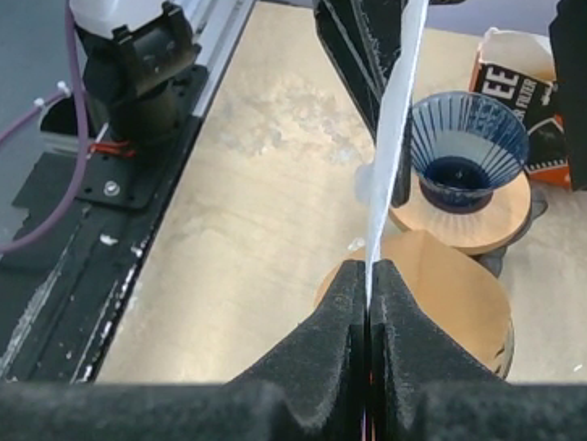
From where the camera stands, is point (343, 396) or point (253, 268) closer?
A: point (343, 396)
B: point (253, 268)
A: point (343, 396)

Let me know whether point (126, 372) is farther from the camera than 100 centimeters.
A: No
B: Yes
A: No

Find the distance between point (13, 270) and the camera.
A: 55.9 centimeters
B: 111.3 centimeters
A: 55.9 centimeters

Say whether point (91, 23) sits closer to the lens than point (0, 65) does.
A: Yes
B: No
A: Yes

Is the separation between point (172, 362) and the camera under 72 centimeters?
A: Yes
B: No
A: Yes

